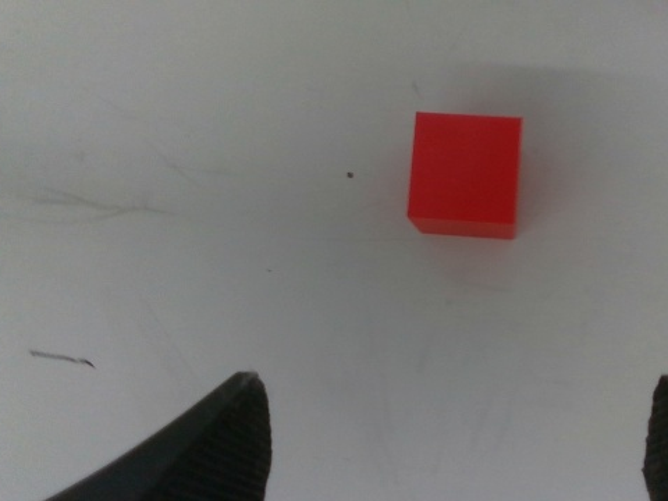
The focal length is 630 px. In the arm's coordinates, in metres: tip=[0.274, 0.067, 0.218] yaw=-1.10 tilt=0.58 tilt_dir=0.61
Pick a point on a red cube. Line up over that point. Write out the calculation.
Red cube: pixel (464, 176)
Going straight down, the gripper lands at: (473, 407)
Gap right in the picture ~ -0.002 m
Gap up in the picture ~ 0.101 m
Picture right, in the arm's axes = (cos(yaw), sin(yaw)) = (cos(-1.10), sin(-1.10)) = (0.454, -0.891)
Picture up, in the arm's axes = (-sin(yaw), cos(yaw)) = (0.891, 0.454)
Move = gap right * picture right + gap up * picture up = -0.002 * (0.454, -0.891) + 0.101 * (0.891, 0.454) = (0.089, 0.048) m
Goal = tip + move = (0.274, 0.067) + (0.089, 0.048) = (0.363, 0.115) m
Distance to move = sqrt(0.089**2 + 0.048**2) = 0.101 m
Already lined up (within 0.02 m)? 0.101 >= 0.02, so no
